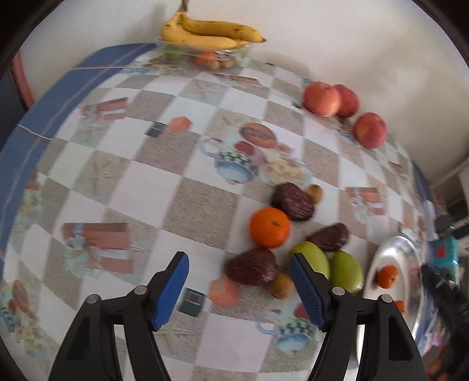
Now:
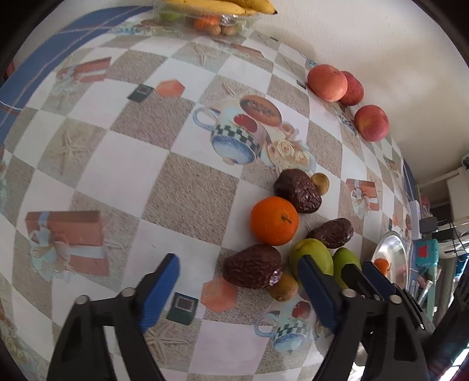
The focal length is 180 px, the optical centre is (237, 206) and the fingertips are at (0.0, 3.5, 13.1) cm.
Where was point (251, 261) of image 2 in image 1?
[247, 260]
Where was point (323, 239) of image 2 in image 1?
[317, 242]
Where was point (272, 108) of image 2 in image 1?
[268, 132]
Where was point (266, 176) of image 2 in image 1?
[264, 192]
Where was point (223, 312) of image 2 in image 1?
[227, 307]
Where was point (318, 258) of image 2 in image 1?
[310, 258]
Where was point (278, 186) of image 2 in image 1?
[273, 198]
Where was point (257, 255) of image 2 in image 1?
[252, 254]
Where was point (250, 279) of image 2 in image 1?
[246, 275]
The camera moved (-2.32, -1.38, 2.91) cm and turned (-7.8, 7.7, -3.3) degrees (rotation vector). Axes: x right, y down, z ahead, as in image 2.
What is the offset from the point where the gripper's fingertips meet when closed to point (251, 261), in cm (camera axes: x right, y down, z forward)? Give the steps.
Match in image 1: (247, 260)
Lens distortion: small
With the camera's turn undone = (247, 260) rotated by (7.8, -7.7, 3.3) degrees = (220, 234)
Parallax in x = 220 − 251 = -31 px
Pixels from centre = 220 − 237 = -17 px
Depth = (focal length × move right − pixels from centre × move ahead) ÷ parallax = (180 × (-2.32) − (-17) × 2.91) ÷ (-31) = (-417.6 − (-49.47)) ÷ (-31) = -368.13 ÷ (-31) = 11.9 cm
Right of the camera ≈ 0.9 cm
Down from the camera ≈ 3.8 cm
From the fingertips = (right, down, depth) − fingertips = (0.9, 3.8, 11.9) − (0.0, 3.5, 13.1) = (0.9, 0.3, -1.2) cm
If I closed now, would that point be between the fingertips? yes
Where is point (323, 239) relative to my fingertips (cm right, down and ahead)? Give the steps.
Match in image 1: (317, 242)
Lens distortion: small
With the camera's turn undone = (317, 242) rotated by (7.8, -7.7, 3.3) degrees = (287, 219)
Parallax in x = 287 − 323 = -36 px
Pixels from centre = 287 − 237 = 50 px
Depth = (focal length × move right − pixels from centre × move ahead) ÷ parallax = (180 × (-2.32) − 50 × 2.91) ÷ (-36) = (-417.6 − 145.5) ÷ (-36) = -563.1 ÷ (-36) = 15.6 cm
Right of the camera ≈ 8.1 cm
Down from the camera ≈ 3.1 cm
From the fingertips = (right, down, depth) − fingertips = (8.1, 3.1, 15.6) − (0.0, 3.5, 13.1) = (8.1, -0.4, 2.5) cm
If I closed now, would that point be between the fingertips? no
